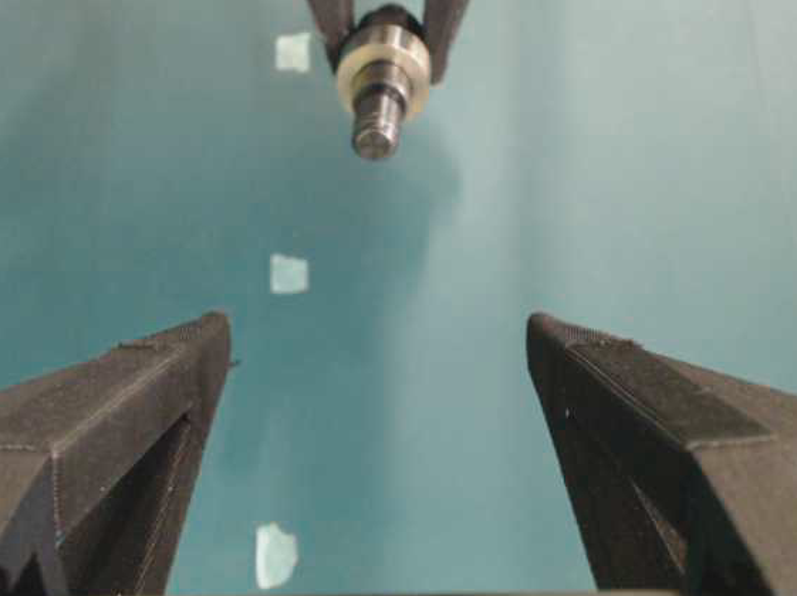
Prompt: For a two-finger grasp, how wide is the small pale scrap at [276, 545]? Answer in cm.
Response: Roughly 1.1 centimetres.

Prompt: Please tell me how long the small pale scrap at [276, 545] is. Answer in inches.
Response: Roughly 0.6 inches.

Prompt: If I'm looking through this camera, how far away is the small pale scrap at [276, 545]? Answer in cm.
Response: Roughly 24.4 centimetres.

